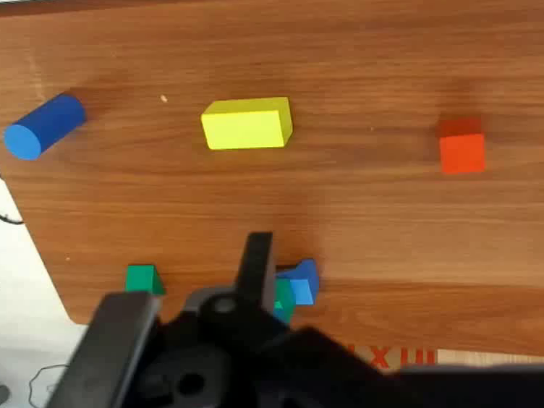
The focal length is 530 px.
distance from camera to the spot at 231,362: 10.5cm
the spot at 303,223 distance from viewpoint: 46.2cm
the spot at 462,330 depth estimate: 47.8cm
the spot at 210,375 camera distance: 10.3cm
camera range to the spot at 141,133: 45.4cm
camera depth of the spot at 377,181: 42.0cm
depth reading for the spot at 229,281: 52.4cm
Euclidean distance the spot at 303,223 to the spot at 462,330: 17.9cm
